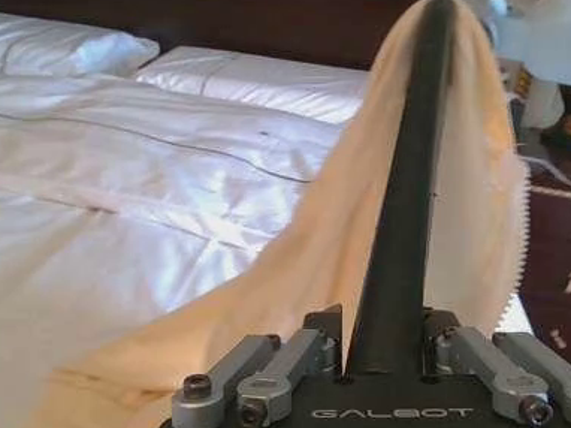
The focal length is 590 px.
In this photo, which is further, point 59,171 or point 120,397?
point 59,171

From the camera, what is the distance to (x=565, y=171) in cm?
141.4

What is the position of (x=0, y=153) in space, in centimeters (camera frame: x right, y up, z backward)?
(-45.9, 9.9, -99.5)

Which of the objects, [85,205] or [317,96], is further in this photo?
[317,96]

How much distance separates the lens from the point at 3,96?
1.17m

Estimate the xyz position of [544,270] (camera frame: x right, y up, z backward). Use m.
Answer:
(0.644, -0.140, -1.414)

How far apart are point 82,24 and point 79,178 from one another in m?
1.22

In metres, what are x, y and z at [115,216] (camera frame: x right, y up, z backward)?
(-0.248, -0.002, -0.898)

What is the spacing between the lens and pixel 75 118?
1098 mm

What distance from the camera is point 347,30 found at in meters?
1.78

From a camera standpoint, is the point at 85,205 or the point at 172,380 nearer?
the point at 172,380

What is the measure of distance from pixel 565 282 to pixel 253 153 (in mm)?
880

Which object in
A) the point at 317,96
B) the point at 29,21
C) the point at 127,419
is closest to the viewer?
the point at 127,419

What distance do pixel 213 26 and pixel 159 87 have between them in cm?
60.9

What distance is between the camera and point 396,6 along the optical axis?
5.646 feet

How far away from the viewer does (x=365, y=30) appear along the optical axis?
1770 mm

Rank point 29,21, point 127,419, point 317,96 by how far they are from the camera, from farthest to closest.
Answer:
point 29,21, point 317,96, point 127,419

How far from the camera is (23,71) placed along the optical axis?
1609 mm

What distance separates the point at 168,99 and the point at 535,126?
114.3 centimetres

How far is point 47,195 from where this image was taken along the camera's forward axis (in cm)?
93.7

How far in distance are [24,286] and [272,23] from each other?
1.32 m

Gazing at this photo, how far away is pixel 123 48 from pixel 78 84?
0.58 m

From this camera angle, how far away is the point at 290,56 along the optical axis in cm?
185.9
